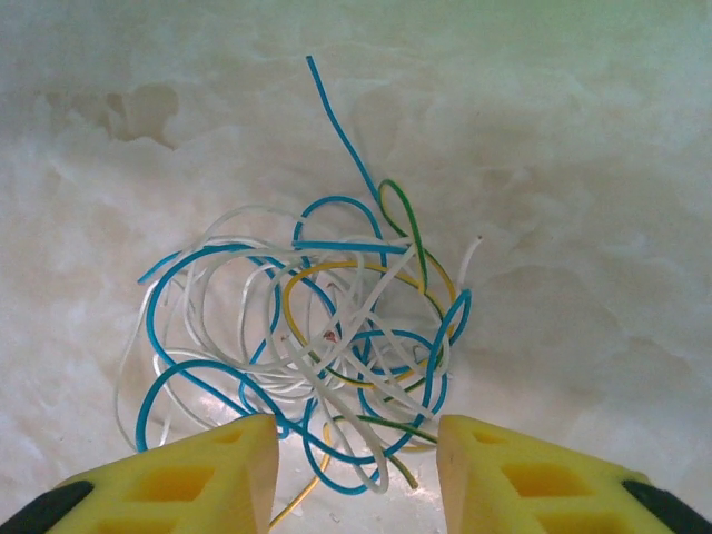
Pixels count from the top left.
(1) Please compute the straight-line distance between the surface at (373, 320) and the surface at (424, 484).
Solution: 2.4 in.
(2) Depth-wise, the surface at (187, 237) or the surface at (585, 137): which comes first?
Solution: The surface at (585, 137).
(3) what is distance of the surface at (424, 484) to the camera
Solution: 6.1 in.
